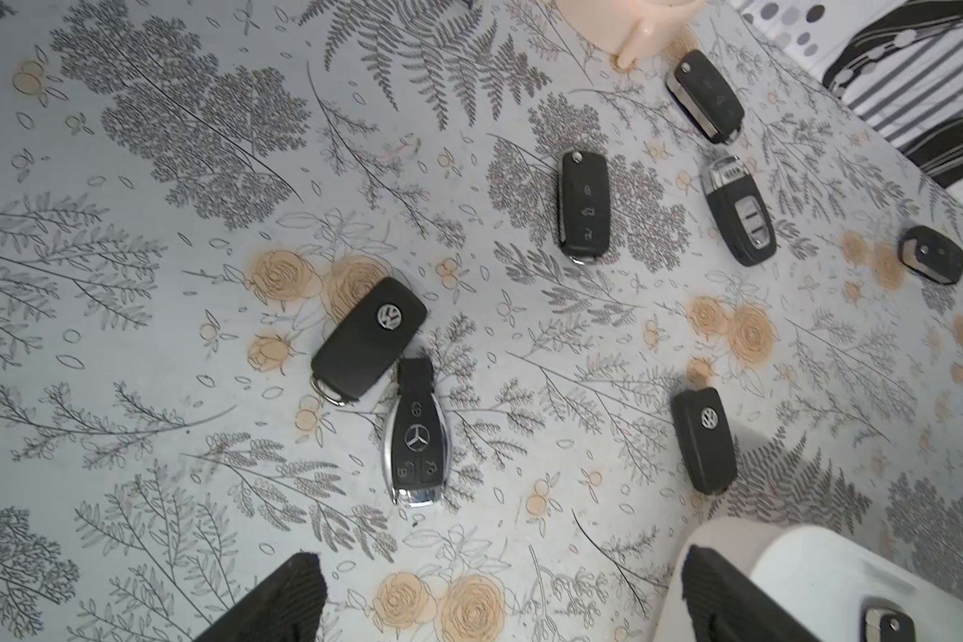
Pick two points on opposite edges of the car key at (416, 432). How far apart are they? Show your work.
Real size ≈ 3.3 cm
Edges: (384, 432), (447, 432)
Size in the image = 447 − 384 = 63 px
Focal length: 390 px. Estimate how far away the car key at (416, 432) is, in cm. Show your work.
Depth = focal length × real size / size in the image = 390 × 3.3 / 63 = 20.4 cm
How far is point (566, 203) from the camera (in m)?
0.247
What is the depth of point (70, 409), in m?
0.181
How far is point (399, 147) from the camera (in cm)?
23.7
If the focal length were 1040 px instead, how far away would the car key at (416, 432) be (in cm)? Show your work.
Depth = focal length × real size / size in the image = 1040 × 3.3 / 63 = 54.5 cm
